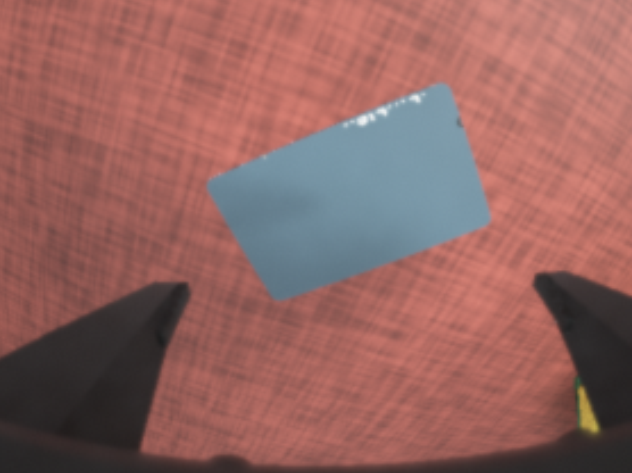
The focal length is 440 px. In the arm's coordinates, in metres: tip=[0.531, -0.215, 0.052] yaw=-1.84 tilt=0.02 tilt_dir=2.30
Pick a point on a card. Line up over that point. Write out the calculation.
Card: at (355, 194)
Spot straight below the gripper: (357, 198)
Error right in the picture ≈ -0.001 m
Error up in the picture ≈ 0.002 m
Picture right, in the arm's axes = (cos(yaw), sin(yaw)) = (cos(-1.84), sin(-1.84)) = (-0.266, -0.964)
Picture up, in the arm's axes = (-sin(yaw), cos(yaw)) = (0.964, -0.266)
Move = error right × picture right + error up × picture up = -0.001 × (-0.266, -0.964) + 0.002 × (0.964, -0.266) = (0.002, 0.000) m
Target = tip + move = (0.531, -0.215) + (0.002, 0.000) = (0.533, -0.215) m
Distance to move = √(0.002² + 0.000²) = 0.002 m
Lined up to begin with (within 0.02 m)? 0.002 < 0.02, so yes
